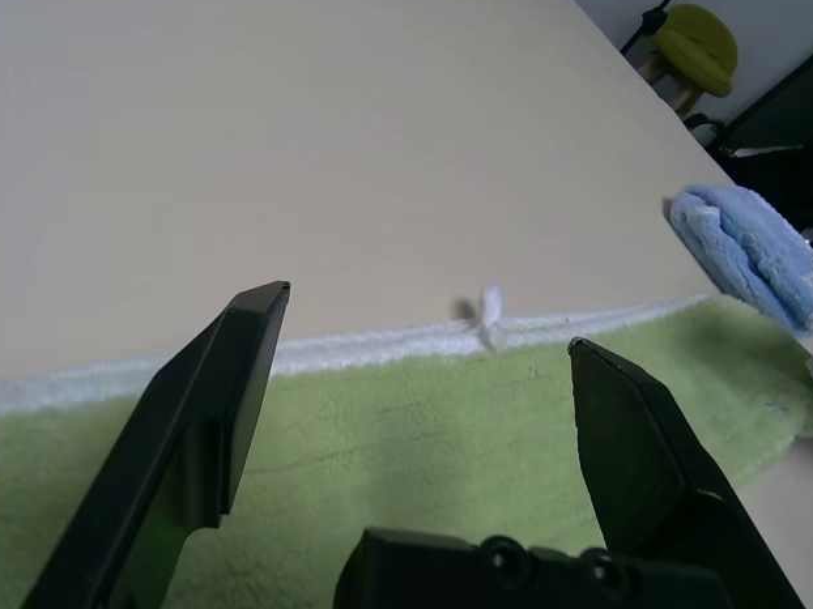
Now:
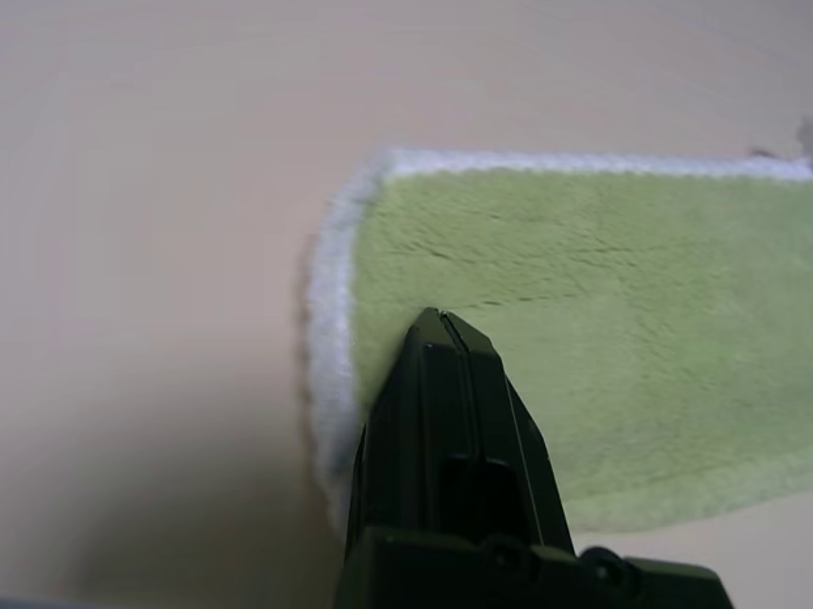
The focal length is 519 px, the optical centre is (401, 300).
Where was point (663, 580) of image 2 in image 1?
on the gripper
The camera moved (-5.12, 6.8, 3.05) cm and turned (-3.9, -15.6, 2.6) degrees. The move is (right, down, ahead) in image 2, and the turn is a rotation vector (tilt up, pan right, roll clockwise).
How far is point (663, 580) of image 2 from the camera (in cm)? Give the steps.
Same point in image 1: it moves with the camera, so can't triangulate
Depth by eye ≈ 7.3 cm
